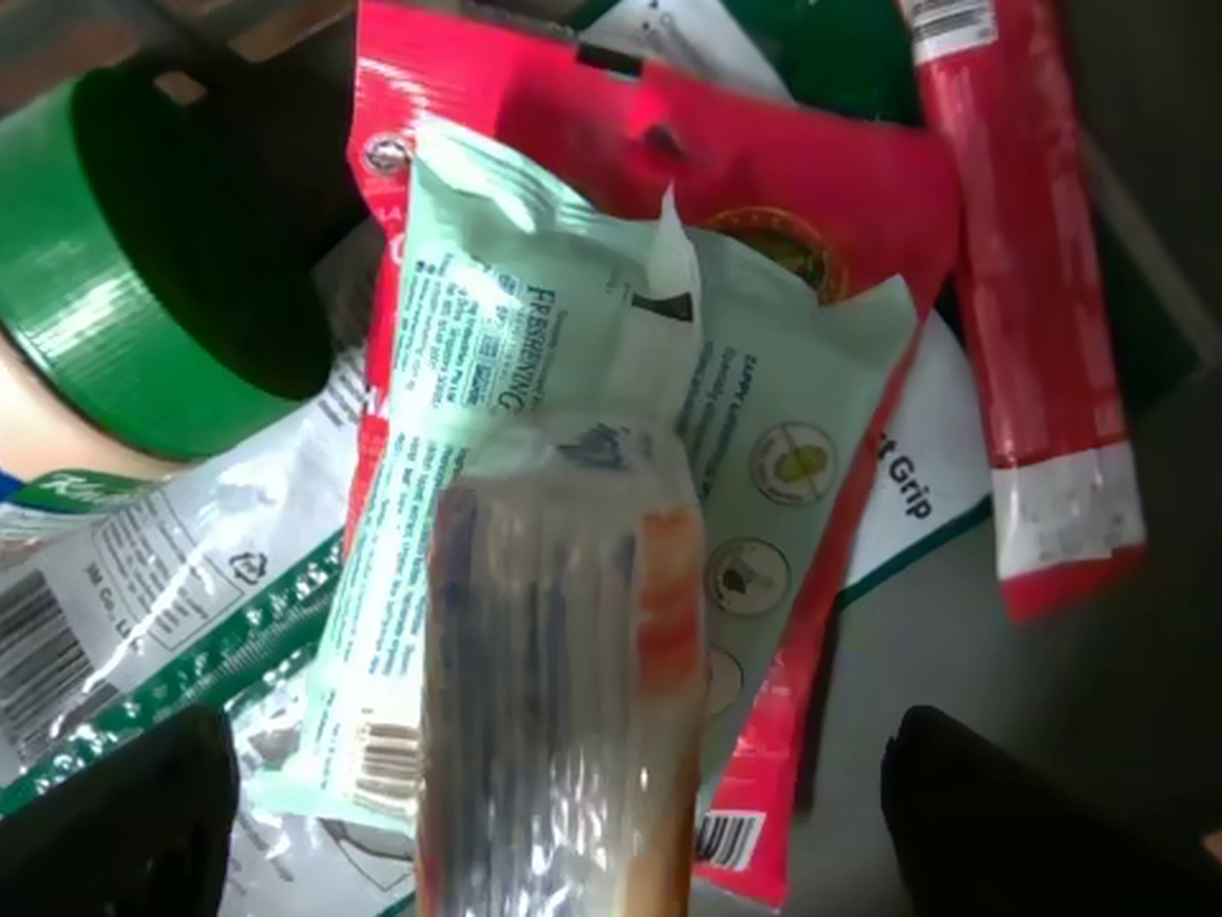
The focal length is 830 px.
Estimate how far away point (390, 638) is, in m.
0.13
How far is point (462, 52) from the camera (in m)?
0.15
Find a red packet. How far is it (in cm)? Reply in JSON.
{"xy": [815, 205], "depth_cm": 15.2}
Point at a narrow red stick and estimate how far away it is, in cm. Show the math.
Pixel: (1032, 281)
Edge pixels: (964, 309), (1102, 286)
Apparent span = √((1102 - 964)² + (309 - 286)²) = 140 px
Physical span ≈ 2.8 cm
Depth = focal length · physical span / apparent span = 830 · 2.8 / 140 = 16.6 cm
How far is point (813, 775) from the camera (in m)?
0.19
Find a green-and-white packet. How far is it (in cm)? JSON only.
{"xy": [64, 650], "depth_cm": 18.9}
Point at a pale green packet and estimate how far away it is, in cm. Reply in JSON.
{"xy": [523, 383], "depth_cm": 12.5}
